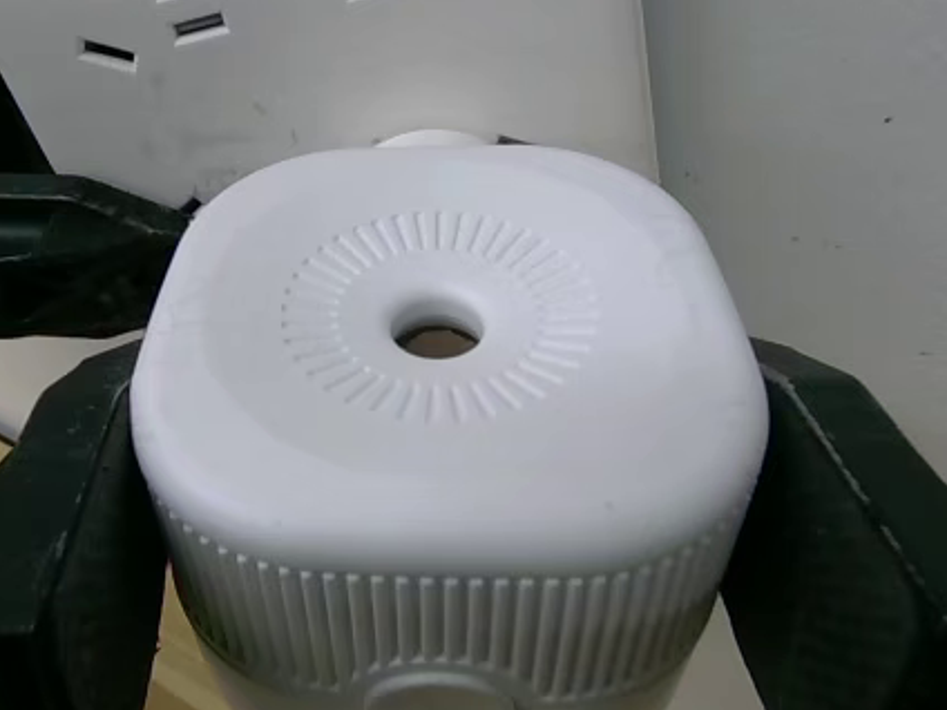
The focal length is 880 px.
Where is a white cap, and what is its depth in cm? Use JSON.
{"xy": [450, 568], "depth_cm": 6.5}
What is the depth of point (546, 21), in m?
0.115
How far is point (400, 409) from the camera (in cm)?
7.4
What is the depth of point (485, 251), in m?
0.090
